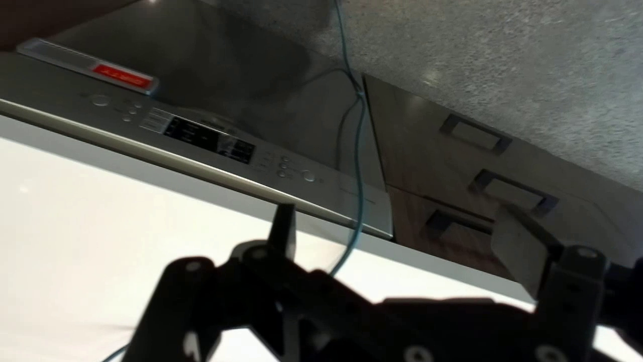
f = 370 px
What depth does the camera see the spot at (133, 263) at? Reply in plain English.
The camera is separated from the spot at (133, 263) by 0.54 metres.

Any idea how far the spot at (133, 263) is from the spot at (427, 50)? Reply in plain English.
The spot at (133, 263) and the spot at (427, 50) are 1.03 metres apart.

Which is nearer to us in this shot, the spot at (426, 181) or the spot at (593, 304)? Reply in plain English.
Depth-wise, of the spot at (426, 181) and the spot at (593, 304), the nearer is the spot at (593, 304).

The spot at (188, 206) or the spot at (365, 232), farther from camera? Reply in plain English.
For the spot at (188, 206) versus the spot at (365, 232), the deeper object is the spot at (365, 232).

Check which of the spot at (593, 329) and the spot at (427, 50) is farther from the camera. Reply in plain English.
Of the spot at (593, 329) and the spot at (427, 50), the one sitting further away is the spot at (427, 50).

